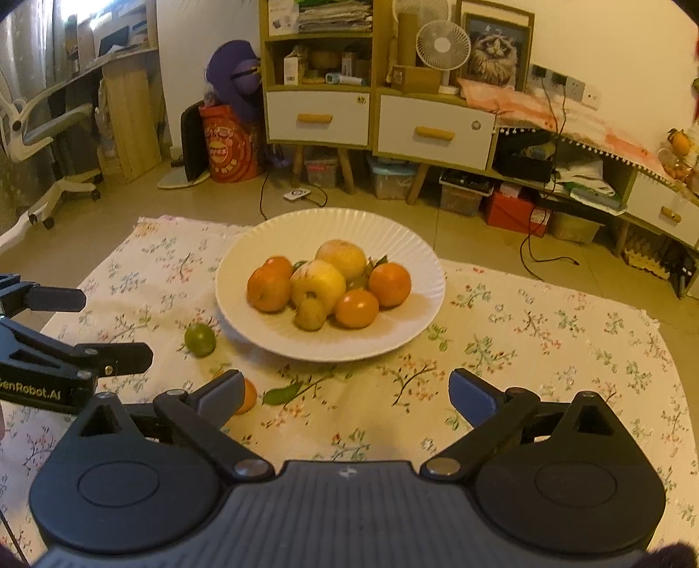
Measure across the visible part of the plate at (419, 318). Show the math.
Actual size ≈ 20.7 cm
Opposite edges: (215, 285), (445, 285)
Size in the image = 445 - 215 = 230 px
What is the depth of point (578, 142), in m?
0.746
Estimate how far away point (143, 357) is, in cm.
16.5
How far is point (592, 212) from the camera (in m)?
0.876
